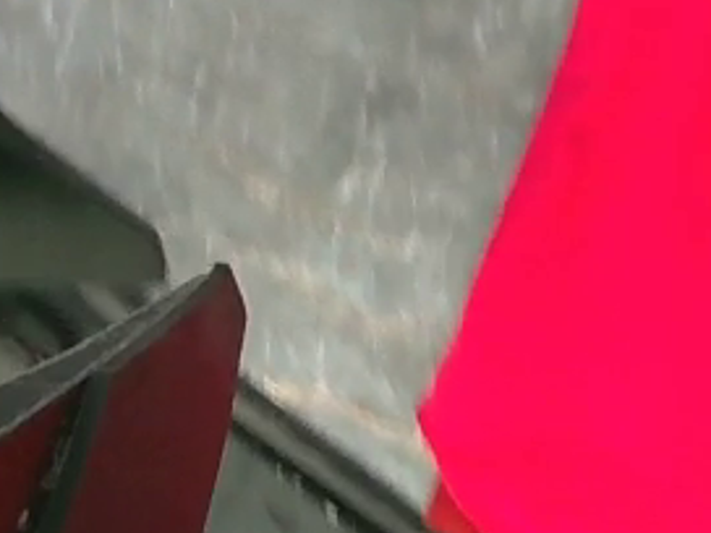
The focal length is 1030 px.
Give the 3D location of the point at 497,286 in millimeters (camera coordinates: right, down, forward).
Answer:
(42, 6, 298)

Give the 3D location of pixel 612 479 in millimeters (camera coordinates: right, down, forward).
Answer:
(70, 58, 278)

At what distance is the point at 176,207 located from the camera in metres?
0.408

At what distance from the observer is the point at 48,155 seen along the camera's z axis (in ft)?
0.713

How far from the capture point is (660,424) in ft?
0.884

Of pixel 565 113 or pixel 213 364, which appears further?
pixel 565 113

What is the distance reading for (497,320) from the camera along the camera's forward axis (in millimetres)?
298

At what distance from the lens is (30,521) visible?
0.320 ft

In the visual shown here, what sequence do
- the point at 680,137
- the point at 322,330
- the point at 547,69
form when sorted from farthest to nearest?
1. the point at 322,330
2. the point at 547,69
3. the point at 680,137

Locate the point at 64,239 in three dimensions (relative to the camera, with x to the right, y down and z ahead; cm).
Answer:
(-5.9, -0.6, 22.5)

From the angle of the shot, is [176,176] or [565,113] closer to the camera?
[565,113]

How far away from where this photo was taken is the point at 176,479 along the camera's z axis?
0.432ft

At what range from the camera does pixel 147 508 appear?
0.403ft

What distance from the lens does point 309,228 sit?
14.62 inches

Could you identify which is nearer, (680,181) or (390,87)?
(680,181)

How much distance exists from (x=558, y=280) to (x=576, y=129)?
43mm

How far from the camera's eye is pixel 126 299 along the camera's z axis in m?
0.228

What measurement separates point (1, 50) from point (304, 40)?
0.162 m

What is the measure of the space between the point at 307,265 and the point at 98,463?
26.4 centimetres

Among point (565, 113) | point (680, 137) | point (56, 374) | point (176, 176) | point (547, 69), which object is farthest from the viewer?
point (176, 176)

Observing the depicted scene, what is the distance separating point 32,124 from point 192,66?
0.091 meters

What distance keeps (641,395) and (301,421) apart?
147 millimetres
